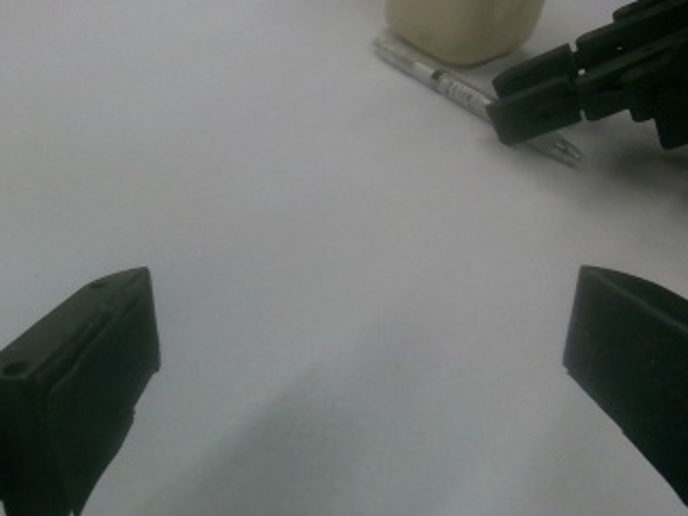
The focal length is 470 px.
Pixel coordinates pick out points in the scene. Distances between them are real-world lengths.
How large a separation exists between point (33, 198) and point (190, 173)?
0.215ft

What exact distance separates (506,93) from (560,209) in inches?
3.00

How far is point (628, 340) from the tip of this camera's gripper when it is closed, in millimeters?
56

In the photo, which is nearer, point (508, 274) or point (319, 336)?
point (319, 336)

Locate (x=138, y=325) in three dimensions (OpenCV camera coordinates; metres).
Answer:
(-0.037, 0.012, 0.081)

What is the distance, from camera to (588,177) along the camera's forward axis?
9.40 inches

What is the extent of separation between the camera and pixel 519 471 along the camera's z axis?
139mm

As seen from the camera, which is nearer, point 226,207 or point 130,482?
point 130,482

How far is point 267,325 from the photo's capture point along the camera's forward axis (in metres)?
0.162

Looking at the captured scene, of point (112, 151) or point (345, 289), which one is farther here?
point (112, 151)

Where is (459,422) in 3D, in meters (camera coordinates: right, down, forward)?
(0.035, 0.051, 0.147)

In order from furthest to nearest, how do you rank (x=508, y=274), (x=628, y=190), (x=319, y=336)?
(x=628, y=190) → (x=508, y=274) → (x=319, y=336)

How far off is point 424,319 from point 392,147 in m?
0.103

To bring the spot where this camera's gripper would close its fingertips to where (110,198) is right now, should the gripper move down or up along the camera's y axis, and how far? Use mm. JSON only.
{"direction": "up", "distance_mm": 33}

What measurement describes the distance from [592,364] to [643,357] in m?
0.013

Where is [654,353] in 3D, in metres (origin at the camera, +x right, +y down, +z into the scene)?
(0.049, 0.015, 0.076)

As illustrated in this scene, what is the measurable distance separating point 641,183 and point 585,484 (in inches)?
6.46

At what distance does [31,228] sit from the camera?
17.7 centimetres

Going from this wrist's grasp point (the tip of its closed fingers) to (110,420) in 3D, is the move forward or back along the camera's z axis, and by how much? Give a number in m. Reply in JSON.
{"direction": "back", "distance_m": 0.042}

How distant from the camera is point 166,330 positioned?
0.156m

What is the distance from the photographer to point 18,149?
20.6 centimetres

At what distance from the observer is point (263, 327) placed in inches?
6.33

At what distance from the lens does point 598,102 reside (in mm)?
212

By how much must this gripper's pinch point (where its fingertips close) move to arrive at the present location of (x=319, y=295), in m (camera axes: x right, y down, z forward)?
(-0.012, 0.006, 0.059)

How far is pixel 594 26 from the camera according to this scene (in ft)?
1.209

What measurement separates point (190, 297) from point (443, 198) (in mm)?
120

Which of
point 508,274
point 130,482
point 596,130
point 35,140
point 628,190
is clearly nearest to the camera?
point 130,482
